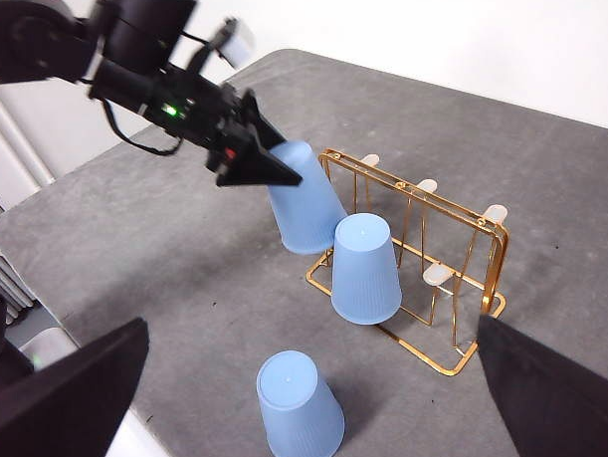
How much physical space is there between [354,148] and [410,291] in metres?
0.32

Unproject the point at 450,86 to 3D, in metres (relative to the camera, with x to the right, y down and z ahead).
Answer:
(0.291, -0.284, 0.888)

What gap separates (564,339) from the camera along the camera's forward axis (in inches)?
19.46

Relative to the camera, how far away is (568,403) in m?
0.08

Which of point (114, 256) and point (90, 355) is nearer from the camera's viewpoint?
point (90, 355)

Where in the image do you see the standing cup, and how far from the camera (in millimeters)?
(299, 408), 347 millimeters

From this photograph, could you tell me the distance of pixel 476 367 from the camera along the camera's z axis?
19.28 inches

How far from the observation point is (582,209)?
24.26 inches

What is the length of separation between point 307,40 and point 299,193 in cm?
74.4

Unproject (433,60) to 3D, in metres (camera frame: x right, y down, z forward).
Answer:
(0.255, -0.333, 0.882)

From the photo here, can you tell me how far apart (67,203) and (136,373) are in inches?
31.52

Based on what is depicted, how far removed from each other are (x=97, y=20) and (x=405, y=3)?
0.67 m

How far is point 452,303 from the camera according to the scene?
21.62 inches

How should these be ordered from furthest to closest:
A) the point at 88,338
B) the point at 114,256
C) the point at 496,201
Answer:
the point at 114,256 → the point at 496,201 → the point at 88,338

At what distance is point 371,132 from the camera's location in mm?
823

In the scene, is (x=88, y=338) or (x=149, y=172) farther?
(x=149, y=172)

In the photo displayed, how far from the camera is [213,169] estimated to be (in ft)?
1.42

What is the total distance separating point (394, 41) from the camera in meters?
0.92
